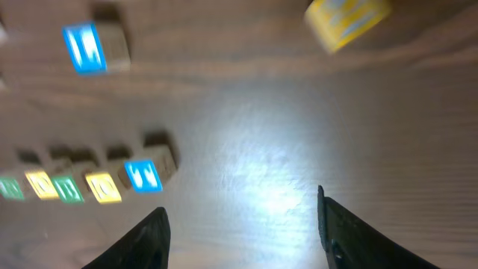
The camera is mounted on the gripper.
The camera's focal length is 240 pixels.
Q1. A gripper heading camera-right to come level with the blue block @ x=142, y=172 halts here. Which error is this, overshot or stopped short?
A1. overshot

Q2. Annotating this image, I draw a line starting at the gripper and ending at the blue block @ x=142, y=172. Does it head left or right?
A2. left

